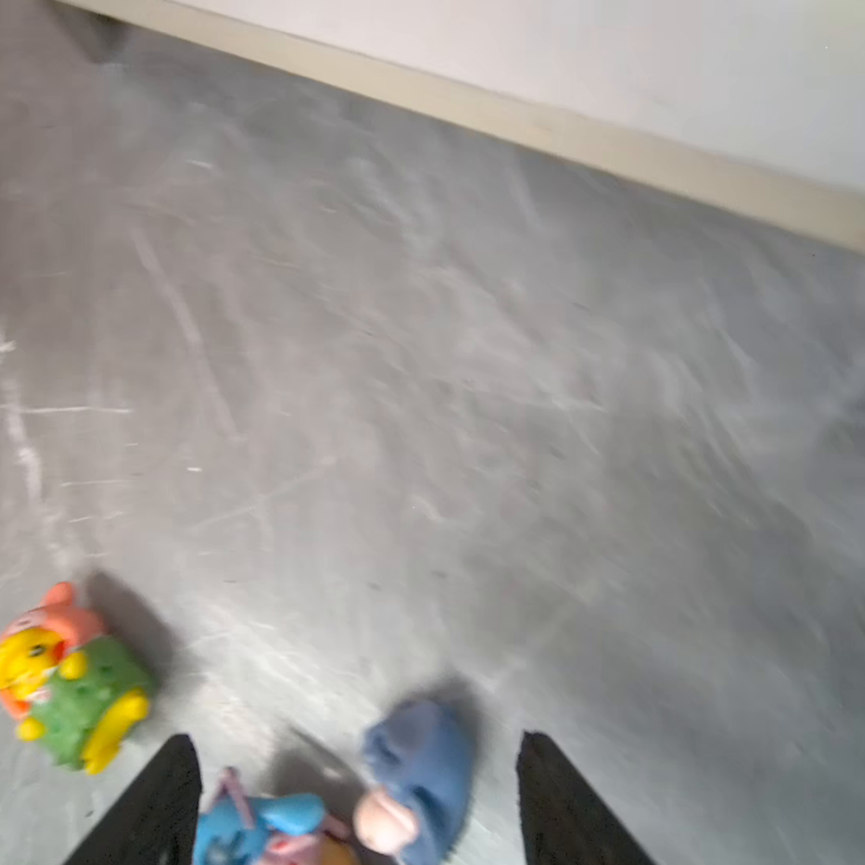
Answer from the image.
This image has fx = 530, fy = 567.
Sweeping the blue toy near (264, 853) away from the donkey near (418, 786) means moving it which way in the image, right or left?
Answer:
Left.
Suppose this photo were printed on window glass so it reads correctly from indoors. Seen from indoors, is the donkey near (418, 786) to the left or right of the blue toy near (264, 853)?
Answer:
Right.
